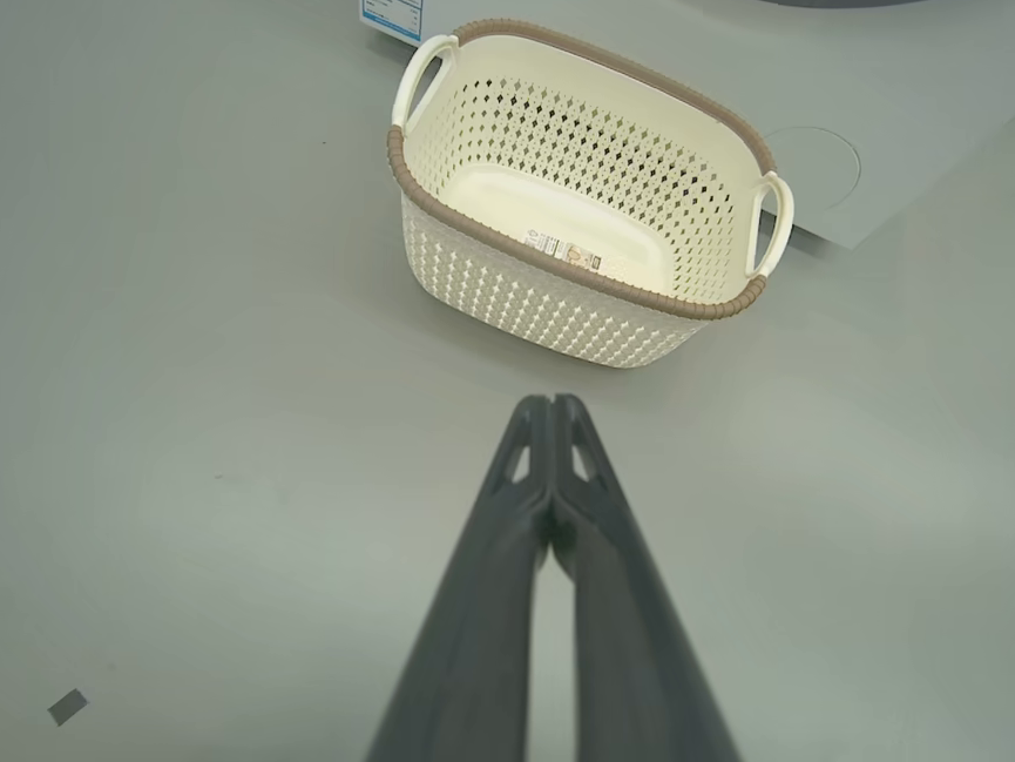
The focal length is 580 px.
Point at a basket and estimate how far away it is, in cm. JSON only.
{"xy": [554, 299], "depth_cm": 41.1}
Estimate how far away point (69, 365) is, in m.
0.408
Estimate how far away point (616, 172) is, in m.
0.555
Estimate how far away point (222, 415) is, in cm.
41.9
